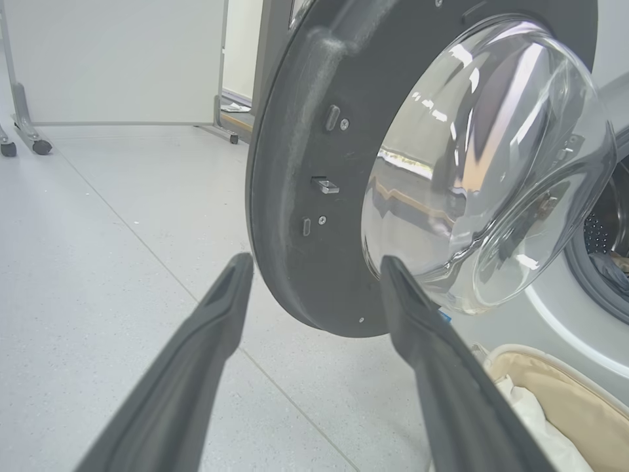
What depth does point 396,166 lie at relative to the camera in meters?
0.261

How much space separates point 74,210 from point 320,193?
1136mm

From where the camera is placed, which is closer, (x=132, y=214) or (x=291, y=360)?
(x=291, y=360)

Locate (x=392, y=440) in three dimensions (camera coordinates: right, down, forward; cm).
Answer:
(13.7, 36.4, 57.2)

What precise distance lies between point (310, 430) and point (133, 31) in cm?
178.7

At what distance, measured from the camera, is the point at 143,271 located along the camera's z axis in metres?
0.860

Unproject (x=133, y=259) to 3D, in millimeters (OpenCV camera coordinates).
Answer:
(-495, 64, 892)

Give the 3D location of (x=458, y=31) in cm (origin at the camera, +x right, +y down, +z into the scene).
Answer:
(10.5, -14.9, 22.5)

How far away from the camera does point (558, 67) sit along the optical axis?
24.9 cm

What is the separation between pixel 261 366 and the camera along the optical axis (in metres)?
0.663

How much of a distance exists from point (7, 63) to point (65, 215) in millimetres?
835

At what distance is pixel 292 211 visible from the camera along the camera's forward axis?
227 millimetres

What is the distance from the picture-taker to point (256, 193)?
22.6 cm

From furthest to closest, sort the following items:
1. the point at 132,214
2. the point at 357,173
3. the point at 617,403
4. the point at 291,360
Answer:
the point at 132,214, the point at 291,360, the point at 617,403, the point at 357,173

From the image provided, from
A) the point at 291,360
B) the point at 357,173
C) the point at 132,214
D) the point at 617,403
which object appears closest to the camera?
the point at 357,173

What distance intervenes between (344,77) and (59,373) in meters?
0.716

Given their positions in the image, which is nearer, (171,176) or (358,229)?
(358,229)

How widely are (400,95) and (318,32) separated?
0.073 meters

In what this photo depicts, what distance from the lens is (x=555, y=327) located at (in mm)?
539

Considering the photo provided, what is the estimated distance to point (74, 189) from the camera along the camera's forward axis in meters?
1.166

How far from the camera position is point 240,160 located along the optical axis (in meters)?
1.651

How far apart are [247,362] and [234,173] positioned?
1.017 metres

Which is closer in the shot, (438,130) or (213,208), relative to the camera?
(438,130)
